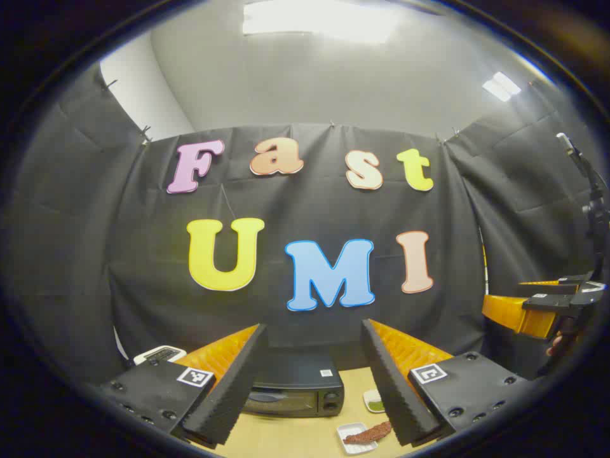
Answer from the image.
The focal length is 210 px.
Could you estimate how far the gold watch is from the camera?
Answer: Not in frame.
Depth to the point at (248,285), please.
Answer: 75.8 centimeters.
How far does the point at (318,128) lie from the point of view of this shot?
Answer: 97.1 centimeters.
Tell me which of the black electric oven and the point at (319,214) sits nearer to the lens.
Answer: The black electric oven.
